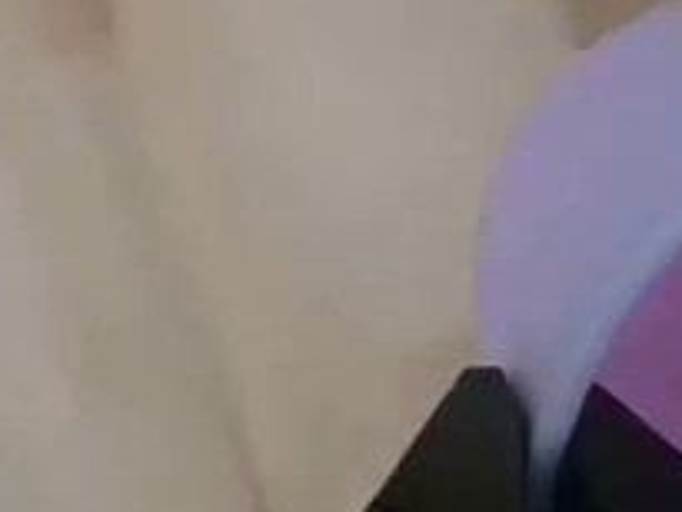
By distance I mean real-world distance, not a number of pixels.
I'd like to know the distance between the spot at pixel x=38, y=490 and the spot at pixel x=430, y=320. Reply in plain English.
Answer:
About 11.8 centimeters apart.
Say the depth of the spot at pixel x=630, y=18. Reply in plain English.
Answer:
Looks like 25.0 centimeters.
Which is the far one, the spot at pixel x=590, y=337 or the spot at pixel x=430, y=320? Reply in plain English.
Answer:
That's the spot at pixel x=430, y=320.
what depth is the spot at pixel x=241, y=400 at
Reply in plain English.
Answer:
Roughly 28.3 centimeters.
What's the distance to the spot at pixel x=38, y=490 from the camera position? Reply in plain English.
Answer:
The spot at pixel x=38, y=490 sits about 30.1 centimeters away.
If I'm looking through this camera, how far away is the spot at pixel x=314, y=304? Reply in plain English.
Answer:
Close to 27.6 centimeters.
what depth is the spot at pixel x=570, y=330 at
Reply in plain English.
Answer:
8.7 centimeters or so.
